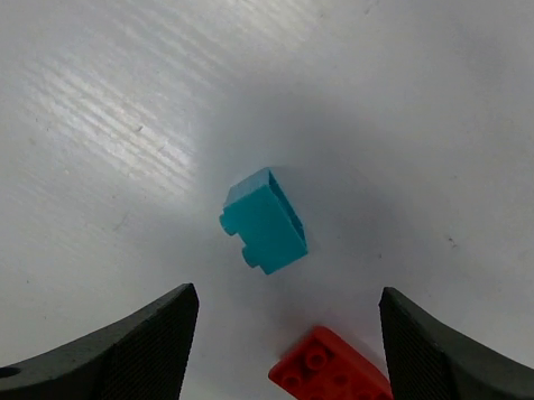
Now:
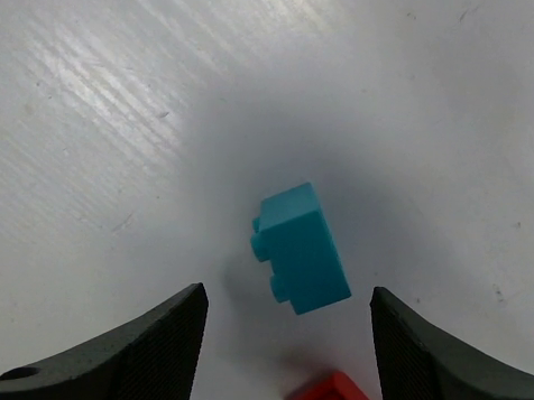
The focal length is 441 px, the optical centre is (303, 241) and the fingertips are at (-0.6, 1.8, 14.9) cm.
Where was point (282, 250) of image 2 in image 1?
[246, 224]
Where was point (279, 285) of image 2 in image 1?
[250, 253]
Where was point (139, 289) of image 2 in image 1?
[141, 276]
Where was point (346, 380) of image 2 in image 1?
[325, 330]
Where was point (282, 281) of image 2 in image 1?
[251, 250]
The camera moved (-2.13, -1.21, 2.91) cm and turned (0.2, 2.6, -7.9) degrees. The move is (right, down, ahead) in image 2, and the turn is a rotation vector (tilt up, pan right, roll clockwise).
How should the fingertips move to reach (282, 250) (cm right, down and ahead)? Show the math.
Same point in image 1: (246, 224)
Lens distortion: small
Without the rotation = (246, 224) rotated by (-0.2, -2.6, 7.9) degrees = (228, 216)
Parallax in x = 228 - 282 = -54 px
Pixels from centre = 228 - 303 = -75 px
Depth = (focal length × move right - pixels from centre × move ahead) / parallax = (441 × (-2.13) - (-75) × 2.91) / (-54) = (-939.33 - (-218.25)) / (-54) = -721.08 / (-54) = 13.4 cm
Right of the camera = (x - centre x) × depth / focal length = (282 - 303) × 13.4 / 441 = -0.6 cm
Down from the camera = (y - centre y) × depth / focal length = (250 - 241) × 13.4 / 441 = 0.3 cm
From the fingertips = (right, down, depth) - fingertips = (-0.6, 0.3, 13.4) - (-0.6, 1.8, 14.9) = (0.0, -1.5, -1.5) cm
Between the fingers? no
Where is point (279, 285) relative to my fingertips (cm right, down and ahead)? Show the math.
Same point in image 1: (250, 253)
Lens distortion: small
Without the rotation = (250, 253) rotated by (-0.2, -2.6, 7.9) degrees = (228, 246)
Parallax in x = 228 - 279 = -51 px
Pixels from centre = 228 - 303 = -75 px
Depth = (focal length × move right - pixels from centre × move ahead) / parallax = (441 × (-2.13) - (-75) × 2.91) / (-51) = (-939.33 - (-218.25)) / (-51) = -721.08 / (-51) = 14.1 cm
Right of the camera = (x - centre x) × depth / focal length = (279 - 303) × 14.1 / 441 = -0.8 cm
Down from the camera = (y - centre y) × depth / focal length = (285 - 241) × 14.1 / 441 = 1.4 cm
From the fingertips = (right, down, depth) - fingertips = (-0.8, 1.4, 14.1) - (-0.6, 1.8, 14.9) = (-0.2, -0.4, -0.8) cm
Between the fingers? yes
